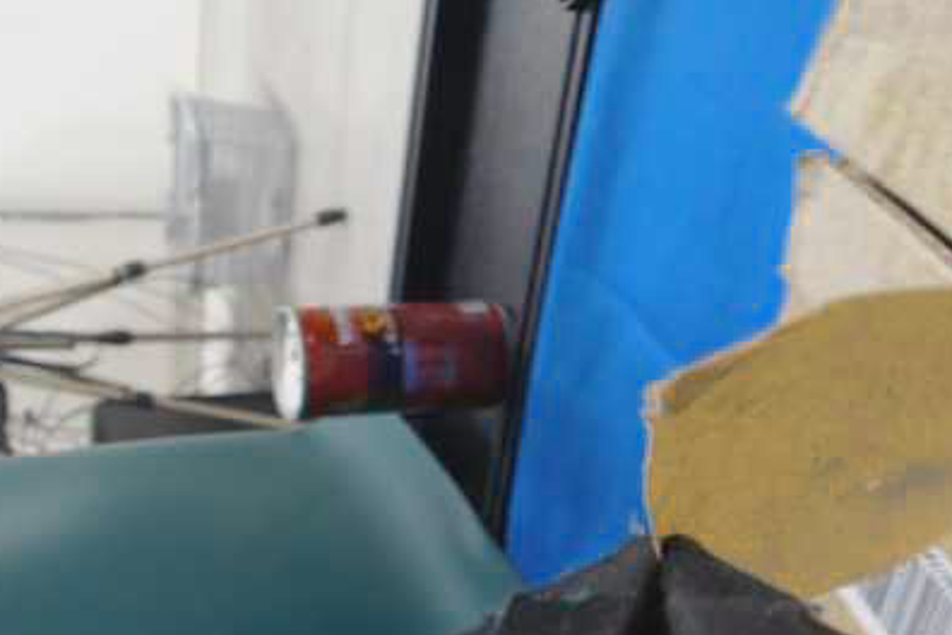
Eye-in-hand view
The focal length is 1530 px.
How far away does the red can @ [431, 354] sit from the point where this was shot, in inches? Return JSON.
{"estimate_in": 17.1}

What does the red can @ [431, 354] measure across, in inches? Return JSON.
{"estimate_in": 1.1}

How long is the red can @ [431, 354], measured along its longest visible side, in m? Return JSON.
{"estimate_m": 0.066}

